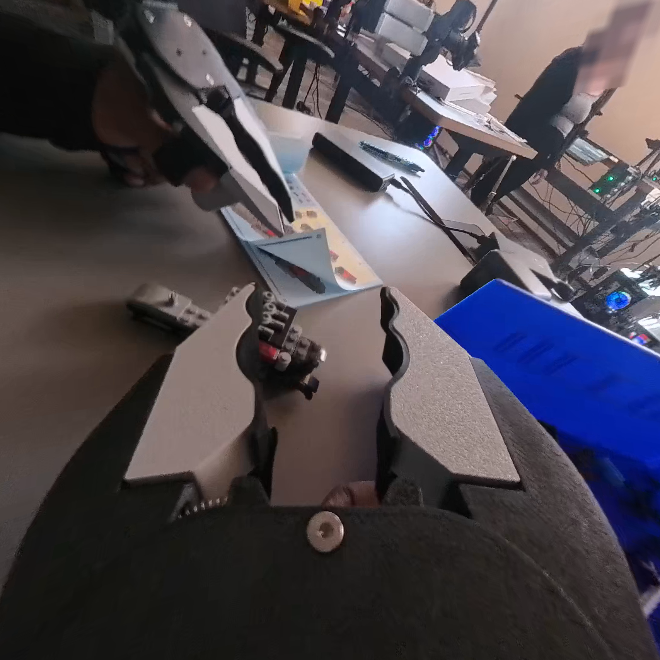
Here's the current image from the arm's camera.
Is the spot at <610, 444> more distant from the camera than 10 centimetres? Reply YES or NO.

YES.

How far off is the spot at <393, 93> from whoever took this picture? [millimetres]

Looking through the camera, the spot at <393, 93> is about 1132 millimetres away.

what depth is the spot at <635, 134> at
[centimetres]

The spot at <635, 134> appears at a camera distance of 270.3 centimetres.

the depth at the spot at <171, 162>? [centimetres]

Measured from the camera, the spot at <171, 162> is 21.3 centimetres away.

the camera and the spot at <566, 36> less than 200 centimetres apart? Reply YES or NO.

NO.

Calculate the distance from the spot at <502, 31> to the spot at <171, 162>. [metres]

In the real scene, the spot at <502, 31> and the spot at <171, 162> are separated by 5.007 metres, point to point.

